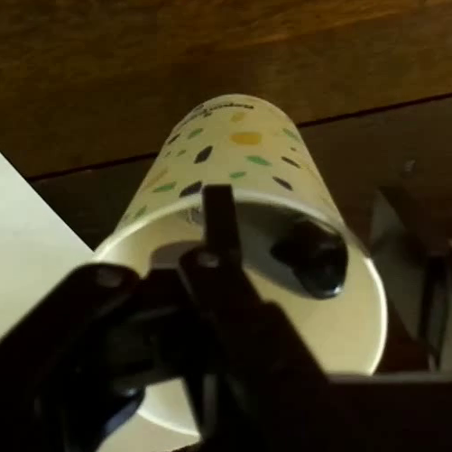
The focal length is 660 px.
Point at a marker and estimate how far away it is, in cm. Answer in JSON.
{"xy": [318, 260], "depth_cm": 17.3}
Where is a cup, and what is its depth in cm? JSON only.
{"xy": [241, 153], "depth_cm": 20.2}
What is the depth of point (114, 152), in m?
0.297
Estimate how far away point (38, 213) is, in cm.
31.4
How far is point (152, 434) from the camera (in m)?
0.379
